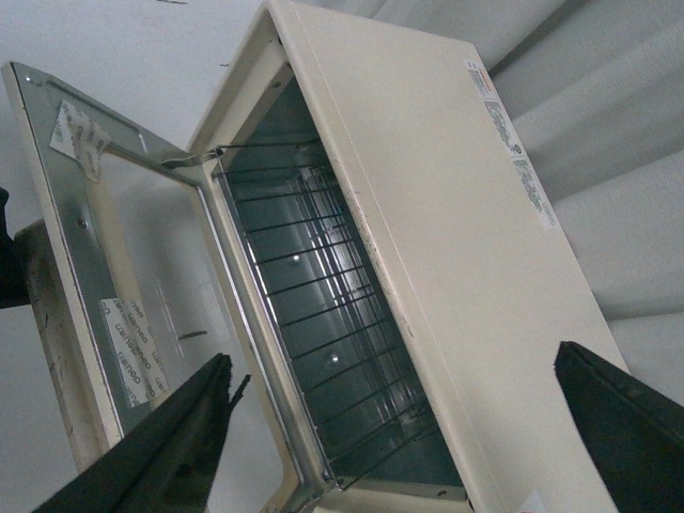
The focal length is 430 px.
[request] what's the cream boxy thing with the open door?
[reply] it looks like a small countertop oven, like a toaster oven.
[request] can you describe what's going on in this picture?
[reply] a cream toaster oven sits with its glass door hanging open, showing a dark wire rack inside a shiny metal interior. the view is tilted, and dark gripper fingers poke in from the lower left and right. there are pale stickers on the oven and strips of printed tape on the door.
[request] What's the range from the camera to the printed label at (513,140)? [centimetres]
[reply] around 33.5 centimetres
[request] Estimate the real-world distance between point (332,218) and the printed label at (513,140). [centimetres]
[reply] around 17.5 centimetres
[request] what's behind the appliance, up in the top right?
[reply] there's pale grey fabric hanging in folds, like a curtain.
